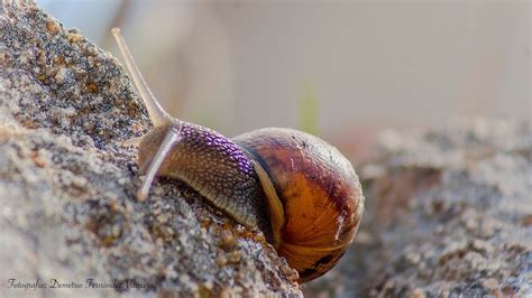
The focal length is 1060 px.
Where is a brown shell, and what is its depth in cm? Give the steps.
Position in the image: (309, 196)
Edge pixels: (283, 129), (333, 264)
Size in pixels = sqrt((333 - 283)^2 + (264 - 129)^2) = 144 px
True size ≈ 2.7 cm
Depth = focal length * true size / size in pixels = 1060 * 2.7 / 144 = 19.9 cm
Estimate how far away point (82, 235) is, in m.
0.161
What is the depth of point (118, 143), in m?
0.180
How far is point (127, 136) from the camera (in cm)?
18.4
